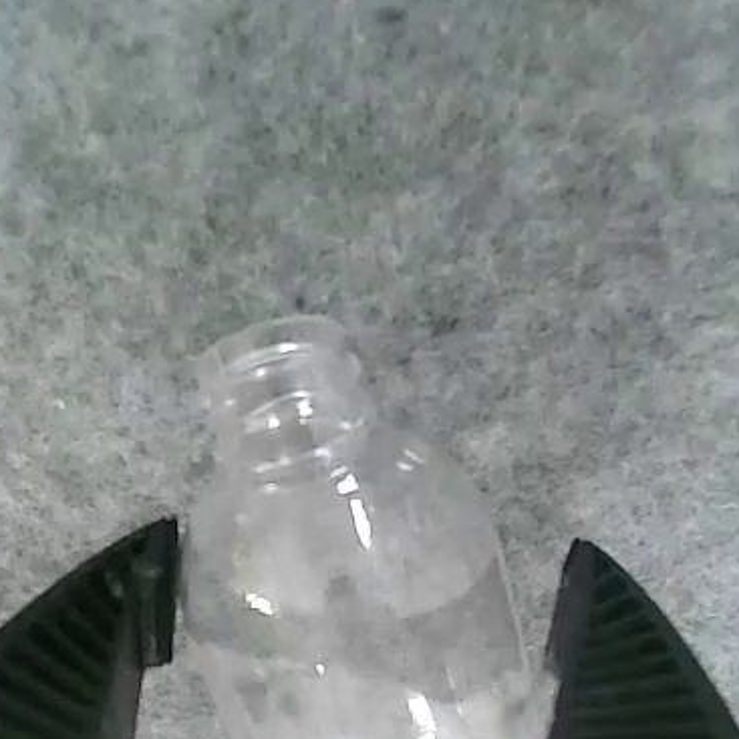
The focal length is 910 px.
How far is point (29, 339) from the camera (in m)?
0.13
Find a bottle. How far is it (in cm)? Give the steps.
Location: (359, 651)
Endpoints: (192, 652), (503, 577)
Apparent size = √((503 - 192)² + (652 - 577)²) = 320 px
Actual size ≈ 4.9 cm
Depth = focal length × actual size / apparent size = 910 × 4.9 / 320 = 13.9 cm
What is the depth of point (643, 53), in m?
0.11
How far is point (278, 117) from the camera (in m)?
0.12
